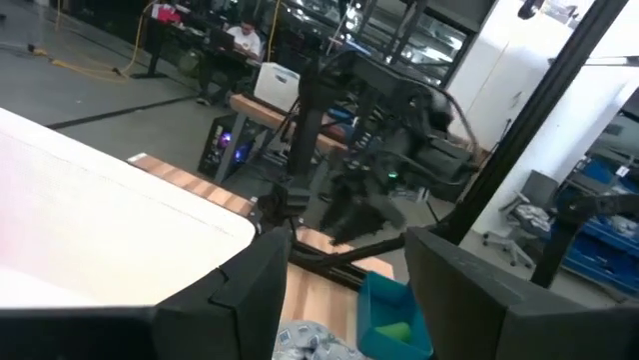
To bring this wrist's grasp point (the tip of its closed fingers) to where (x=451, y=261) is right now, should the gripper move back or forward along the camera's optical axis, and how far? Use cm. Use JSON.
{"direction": "back", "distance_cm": 3.2}

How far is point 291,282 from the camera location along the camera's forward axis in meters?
0.693

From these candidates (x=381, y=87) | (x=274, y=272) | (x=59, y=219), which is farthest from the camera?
(x=381, y=87)

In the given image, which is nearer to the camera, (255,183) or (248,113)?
(248,113)

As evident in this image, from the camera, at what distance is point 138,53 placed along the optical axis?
4.371 metres

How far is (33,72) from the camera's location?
2983 mm

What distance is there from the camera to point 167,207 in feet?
1.306

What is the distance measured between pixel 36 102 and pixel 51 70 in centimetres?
85.6

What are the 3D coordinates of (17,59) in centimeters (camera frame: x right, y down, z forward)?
(-292.4, -118.5, 307.8)

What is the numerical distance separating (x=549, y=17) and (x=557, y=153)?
5.243ft

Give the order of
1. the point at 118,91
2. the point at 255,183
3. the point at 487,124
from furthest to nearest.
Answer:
the point at 487,124 → the point at 118,91 → the point at 255,183

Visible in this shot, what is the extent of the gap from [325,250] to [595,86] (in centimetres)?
439.8

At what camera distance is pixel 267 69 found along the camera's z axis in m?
2.077

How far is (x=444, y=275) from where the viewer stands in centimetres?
7.9

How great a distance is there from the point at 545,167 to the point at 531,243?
1082 millimetres

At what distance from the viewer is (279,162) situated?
2.982m

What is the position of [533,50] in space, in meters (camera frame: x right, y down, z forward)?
(2.513, -1.566, 3.785)

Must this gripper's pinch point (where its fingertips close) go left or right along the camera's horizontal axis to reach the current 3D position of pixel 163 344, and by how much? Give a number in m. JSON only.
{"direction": "left", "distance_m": 0.028}

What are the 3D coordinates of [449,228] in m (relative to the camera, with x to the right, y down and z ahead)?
(0.273, 0.097, 0.686)

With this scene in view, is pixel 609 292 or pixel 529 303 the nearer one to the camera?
pixel 529 303

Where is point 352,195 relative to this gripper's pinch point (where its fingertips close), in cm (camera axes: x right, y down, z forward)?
(3.7, 0.0, 37.3)

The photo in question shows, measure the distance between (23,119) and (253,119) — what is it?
1.593 metres

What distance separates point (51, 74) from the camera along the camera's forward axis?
10.187 feet

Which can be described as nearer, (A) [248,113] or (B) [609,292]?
(A) [248,113]

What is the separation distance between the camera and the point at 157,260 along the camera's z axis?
418mm

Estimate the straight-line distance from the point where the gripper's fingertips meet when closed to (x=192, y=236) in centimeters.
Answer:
34.2

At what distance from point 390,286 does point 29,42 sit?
15.253 ft
